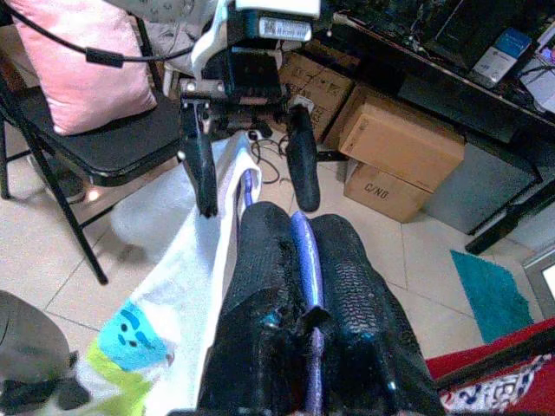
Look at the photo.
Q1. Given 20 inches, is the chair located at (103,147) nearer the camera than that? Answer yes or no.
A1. no

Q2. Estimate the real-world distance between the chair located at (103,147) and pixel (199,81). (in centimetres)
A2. about 74.8 centimetres

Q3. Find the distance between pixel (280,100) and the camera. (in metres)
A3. about 0.231 metres

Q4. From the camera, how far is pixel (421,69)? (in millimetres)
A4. about 1186 millimetres

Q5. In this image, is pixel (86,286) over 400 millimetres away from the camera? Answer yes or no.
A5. yes

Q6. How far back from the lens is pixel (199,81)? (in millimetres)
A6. about 218 millimetres

